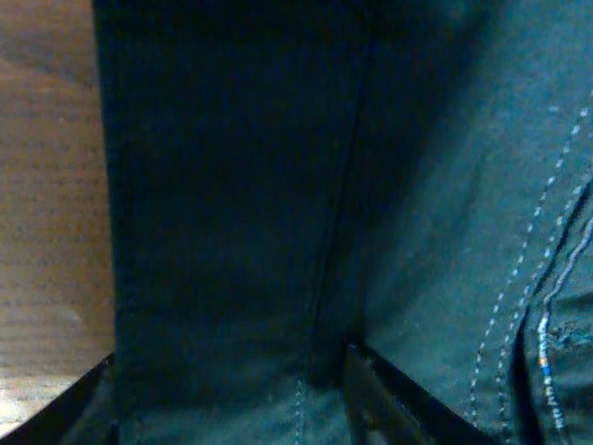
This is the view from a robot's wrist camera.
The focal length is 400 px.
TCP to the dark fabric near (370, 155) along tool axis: 1.7cm.
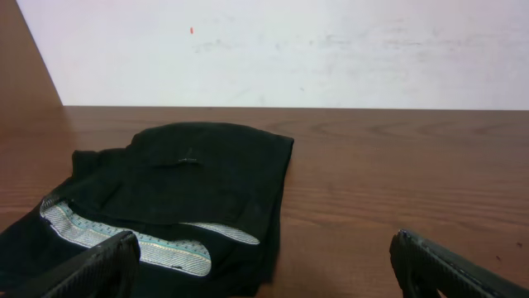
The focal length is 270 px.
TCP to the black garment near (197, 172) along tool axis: 20.6cm.
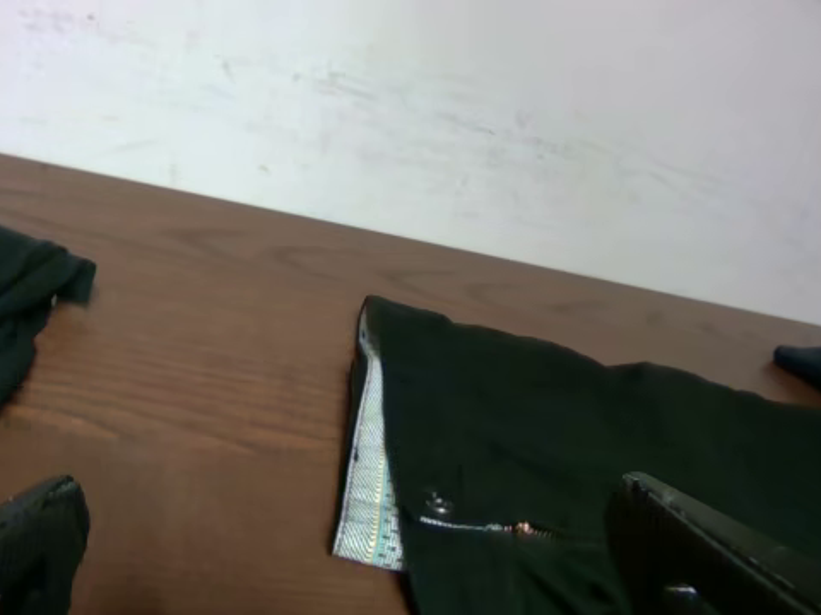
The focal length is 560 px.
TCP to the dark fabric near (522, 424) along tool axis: 23.9cm.
